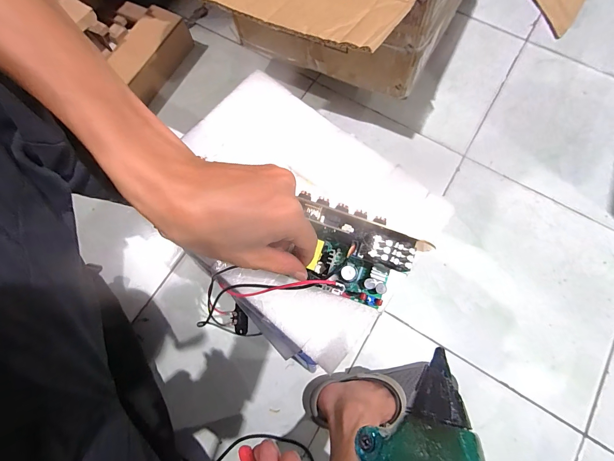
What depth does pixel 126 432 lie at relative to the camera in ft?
1.28

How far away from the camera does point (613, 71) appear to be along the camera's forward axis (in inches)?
29.59

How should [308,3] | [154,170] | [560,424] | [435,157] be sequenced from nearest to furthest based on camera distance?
[154,170], [308,3], [560,424], [435,157]

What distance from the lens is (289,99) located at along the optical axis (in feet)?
1.21

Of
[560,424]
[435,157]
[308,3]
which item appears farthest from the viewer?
[435,157]

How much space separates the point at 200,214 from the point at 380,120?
64.9 centimetres

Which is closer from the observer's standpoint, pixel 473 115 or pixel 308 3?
pixel 308 3

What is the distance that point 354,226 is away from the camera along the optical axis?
0.26 metres

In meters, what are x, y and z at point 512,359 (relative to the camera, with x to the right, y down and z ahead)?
(0.379, 0.239, 0.569)

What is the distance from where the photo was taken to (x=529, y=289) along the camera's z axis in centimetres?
60.7

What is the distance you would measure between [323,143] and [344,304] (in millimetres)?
182

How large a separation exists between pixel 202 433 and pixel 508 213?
73.8 centimetres

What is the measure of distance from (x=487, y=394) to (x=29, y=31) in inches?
29.26

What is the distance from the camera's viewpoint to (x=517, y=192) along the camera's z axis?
0.67 m

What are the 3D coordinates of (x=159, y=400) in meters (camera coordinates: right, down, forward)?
(-0.231, 0.266, 0.482)

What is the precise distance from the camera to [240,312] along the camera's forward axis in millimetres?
436

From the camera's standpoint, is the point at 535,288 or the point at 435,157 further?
the point at 435,157

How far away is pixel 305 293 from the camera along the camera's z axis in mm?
301

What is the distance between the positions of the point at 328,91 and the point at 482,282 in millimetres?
563

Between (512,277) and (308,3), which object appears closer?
(308,3)

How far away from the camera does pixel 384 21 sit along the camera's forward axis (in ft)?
1.05

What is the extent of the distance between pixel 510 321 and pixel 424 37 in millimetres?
530

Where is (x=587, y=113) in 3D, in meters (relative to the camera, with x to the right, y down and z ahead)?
(0.658, -0.274, 0.722)
